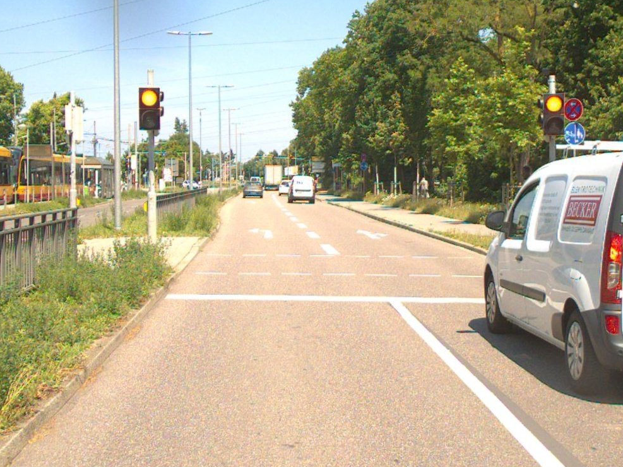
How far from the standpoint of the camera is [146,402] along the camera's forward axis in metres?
7.06

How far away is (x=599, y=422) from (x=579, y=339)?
1036 millimetres

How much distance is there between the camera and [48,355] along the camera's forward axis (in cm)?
726

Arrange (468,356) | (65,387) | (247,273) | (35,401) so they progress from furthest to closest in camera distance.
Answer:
(247,273)
(468,356)
(65,387)
(35,401)

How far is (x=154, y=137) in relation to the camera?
18703 millimetres

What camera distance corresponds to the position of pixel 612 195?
7356 millimetres

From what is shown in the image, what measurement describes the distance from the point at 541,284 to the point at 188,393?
10.7ft

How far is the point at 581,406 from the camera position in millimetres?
7129

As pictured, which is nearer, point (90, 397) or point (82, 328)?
point (90, 397)

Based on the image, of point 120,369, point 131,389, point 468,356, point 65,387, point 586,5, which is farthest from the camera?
point 586,5

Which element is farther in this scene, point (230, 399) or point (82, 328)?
point (82, 328)

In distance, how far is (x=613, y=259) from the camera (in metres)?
7.18

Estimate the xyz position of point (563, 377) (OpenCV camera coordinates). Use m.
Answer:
(2.05, 1.11, 8.33)

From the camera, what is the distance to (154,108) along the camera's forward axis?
18424mm

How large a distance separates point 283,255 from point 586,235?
13.3 m

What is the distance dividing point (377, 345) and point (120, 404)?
10.8 ft

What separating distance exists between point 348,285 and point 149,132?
538 cm

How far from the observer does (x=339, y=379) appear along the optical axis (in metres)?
8.09

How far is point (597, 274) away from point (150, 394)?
10.9 feet

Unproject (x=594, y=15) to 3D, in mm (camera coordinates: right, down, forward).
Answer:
(13246, -9700, 47210)

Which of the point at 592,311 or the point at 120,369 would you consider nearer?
the point at 592,311

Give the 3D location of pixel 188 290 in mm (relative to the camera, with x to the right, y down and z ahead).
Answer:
(-1703, 750, 14121)

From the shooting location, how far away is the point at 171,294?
44.7 feet
